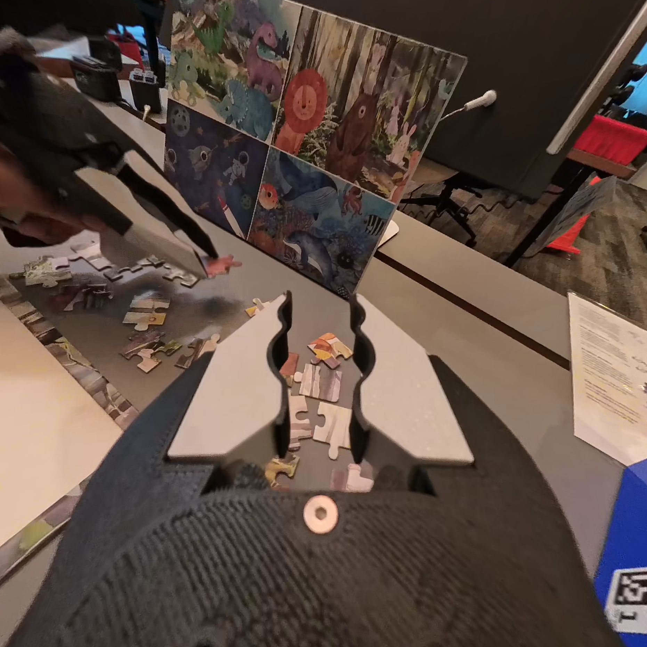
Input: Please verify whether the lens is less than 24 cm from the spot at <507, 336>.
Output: No
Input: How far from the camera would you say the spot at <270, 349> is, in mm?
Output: Depth: 94 mm.
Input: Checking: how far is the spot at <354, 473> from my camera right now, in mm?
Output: The spot at <354, 473> sits about 199 mm away.
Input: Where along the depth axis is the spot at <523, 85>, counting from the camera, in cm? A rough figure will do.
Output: 22 cm, roughly.
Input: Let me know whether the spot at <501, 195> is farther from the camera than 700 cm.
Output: No
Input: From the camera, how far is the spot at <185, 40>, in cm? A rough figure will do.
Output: The camera is 29 cm from the spot at <185, 40>.
